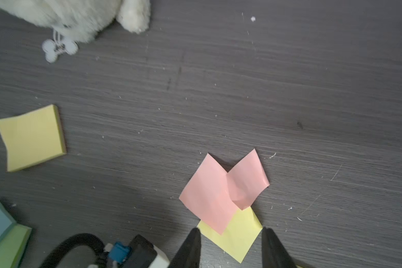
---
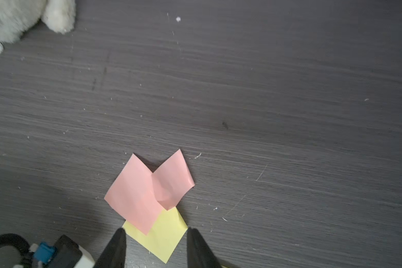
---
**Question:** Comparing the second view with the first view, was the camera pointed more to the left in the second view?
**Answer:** No.

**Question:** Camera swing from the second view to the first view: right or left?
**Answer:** Left.

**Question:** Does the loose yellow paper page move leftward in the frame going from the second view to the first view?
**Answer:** No.

